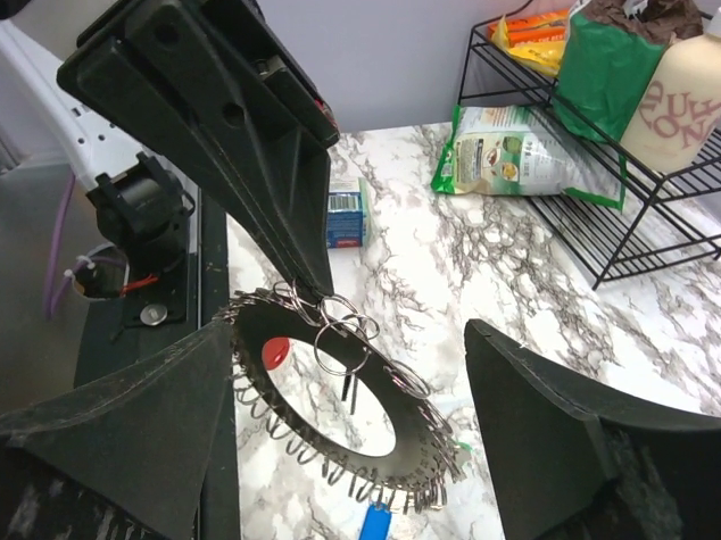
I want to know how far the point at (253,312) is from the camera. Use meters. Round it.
0.20 m.

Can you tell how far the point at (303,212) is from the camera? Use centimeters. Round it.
20 cm.

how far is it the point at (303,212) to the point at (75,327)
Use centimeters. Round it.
44 cm.

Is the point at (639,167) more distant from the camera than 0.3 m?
Yes.

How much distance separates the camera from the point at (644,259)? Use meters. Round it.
0.59 m.

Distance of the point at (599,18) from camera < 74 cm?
Yes.

